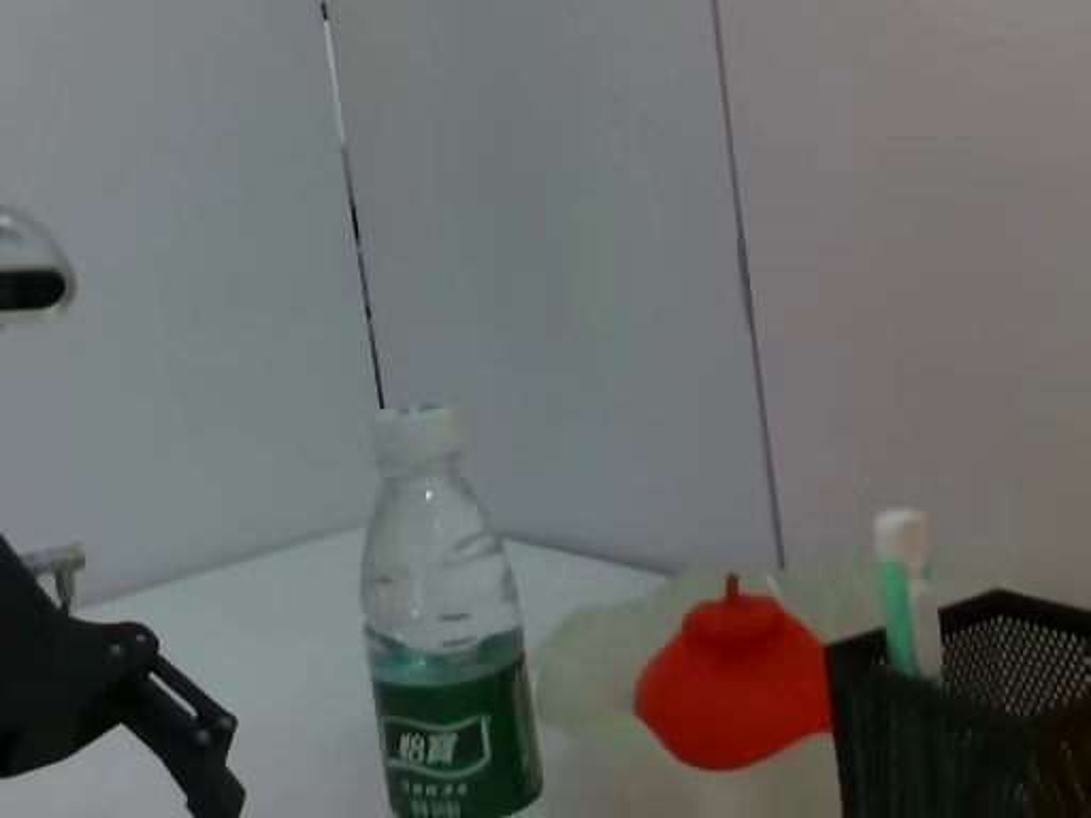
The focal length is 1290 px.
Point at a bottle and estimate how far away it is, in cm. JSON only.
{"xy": [450, 650], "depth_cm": 46.6}
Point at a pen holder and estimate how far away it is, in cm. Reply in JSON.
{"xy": [985, 714], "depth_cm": 32.3}
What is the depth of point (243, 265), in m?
1.03
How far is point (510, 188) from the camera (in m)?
0.92
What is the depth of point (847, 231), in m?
0.69
